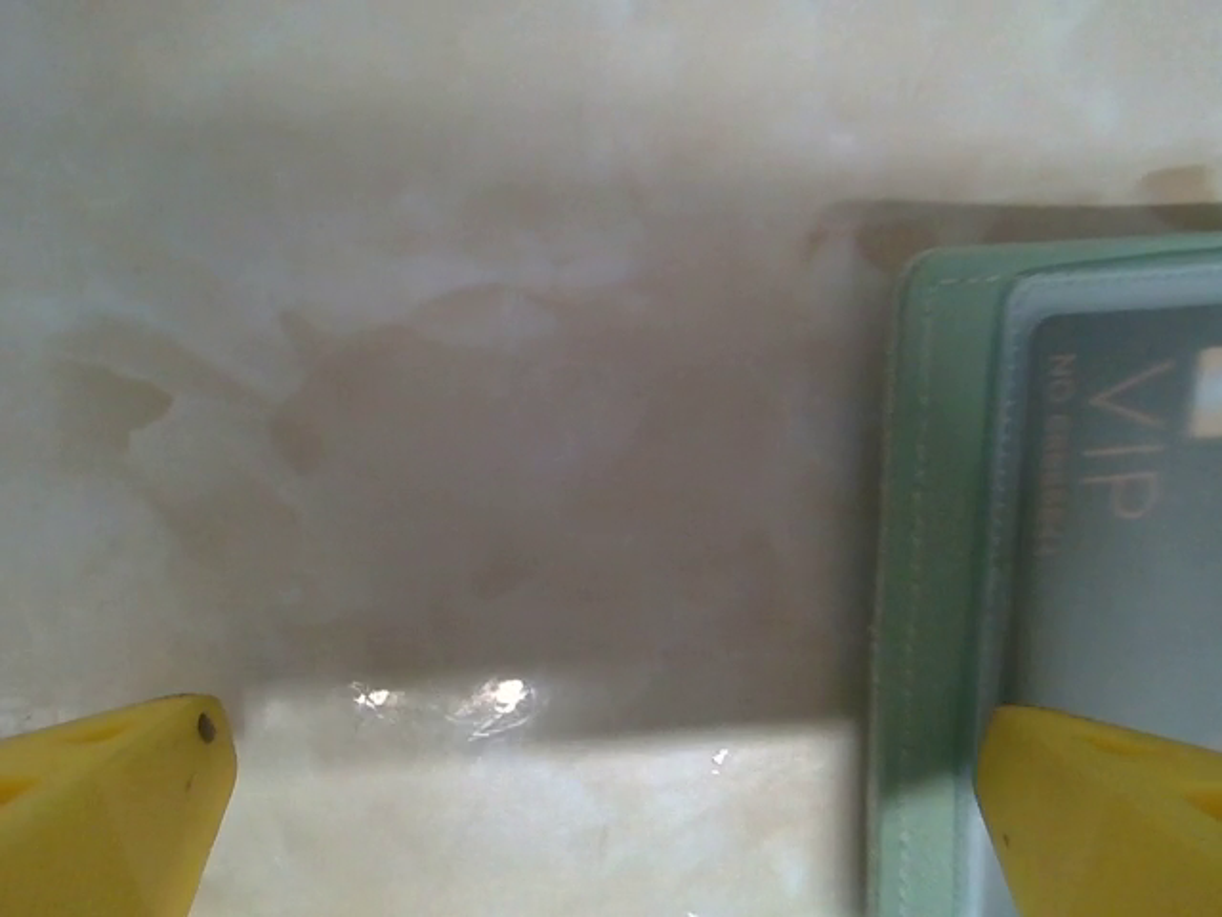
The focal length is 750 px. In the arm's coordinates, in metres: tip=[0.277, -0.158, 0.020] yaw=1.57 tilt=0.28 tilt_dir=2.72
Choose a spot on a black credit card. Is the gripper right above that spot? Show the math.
Black credit card: pixel (1117, 572)
Where the gripper would land: (596, 701)
Gap right in the image ≈ 0.065 m
Gap up in the image ≈ 0.021 m
Image right, in the arm's axes = (cos(yaw), sin(yaw)) = (cos(1.57), sin(1.57)) = (0.001, 1.000)
Image up, in the arm's axes = (-sin(yaw), cos(yaw)) = (-1.000, 0.001)
Move = gap right × image right + gap up × image up = 0.065 × (0.001, 1.000) + 0.021 × (-1.000, 0.001) = (-0.021, 0.065) m
Target = tip + move = (0.277, -0.158) + (-0.021, 0.065) = (0.256, -0.093) m
Distance to move = √((-0.021)² + 0.065²) = 0.068 m
Lined up (within 0.02 m)? 0.068 ≥ 0.02, so no
